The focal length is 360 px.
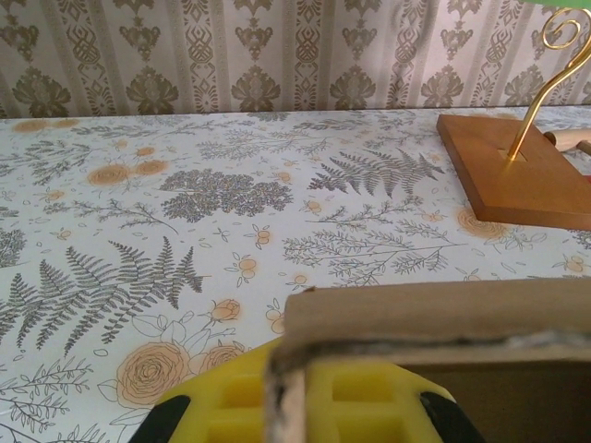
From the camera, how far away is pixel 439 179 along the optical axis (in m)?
0.385

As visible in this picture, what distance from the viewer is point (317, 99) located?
530 millimetres

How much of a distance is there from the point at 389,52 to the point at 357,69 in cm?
4.9

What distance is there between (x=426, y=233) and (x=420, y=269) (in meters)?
0.047

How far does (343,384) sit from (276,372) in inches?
0.54

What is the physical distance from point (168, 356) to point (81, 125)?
1.235 ft

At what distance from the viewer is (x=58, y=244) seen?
0.940 ft

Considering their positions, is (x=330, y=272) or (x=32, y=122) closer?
(x=330, y=272)

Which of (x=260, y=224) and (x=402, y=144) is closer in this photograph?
(x=260, y=224)

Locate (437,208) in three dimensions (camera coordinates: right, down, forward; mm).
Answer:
(132, -13, 343)

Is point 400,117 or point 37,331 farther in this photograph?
point 400,117

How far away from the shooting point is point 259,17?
0.453 metres

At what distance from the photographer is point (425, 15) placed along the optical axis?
48.0 centimetres

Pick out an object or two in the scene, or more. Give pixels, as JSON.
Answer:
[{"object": "box", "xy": [443, 323]}]

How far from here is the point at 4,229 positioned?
0.298m

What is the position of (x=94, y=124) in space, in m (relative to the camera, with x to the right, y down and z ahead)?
(-0.264, -0.127, 0.462)

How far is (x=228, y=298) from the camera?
0.820 ft

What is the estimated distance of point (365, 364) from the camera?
2.91 inches
